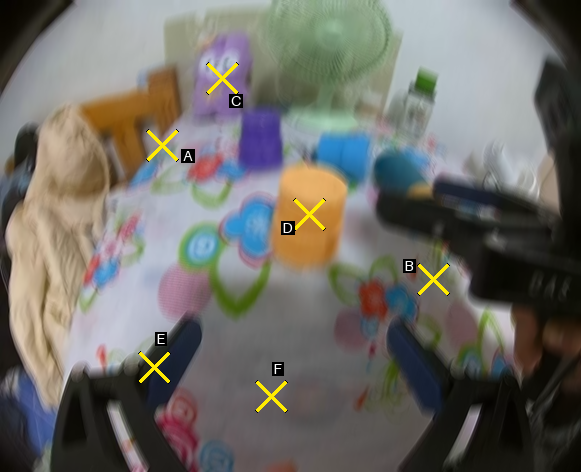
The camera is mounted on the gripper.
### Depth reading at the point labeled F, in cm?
14.4 centimetres

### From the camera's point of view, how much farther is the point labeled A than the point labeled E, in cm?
28.6 centimetres

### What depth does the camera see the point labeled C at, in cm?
34.4 centimetres

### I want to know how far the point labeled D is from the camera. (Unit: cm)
15.9 centimetres

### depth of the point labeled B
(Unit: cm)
21.6 centimetres

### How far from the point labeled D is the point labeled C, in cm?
41.9 centimetres

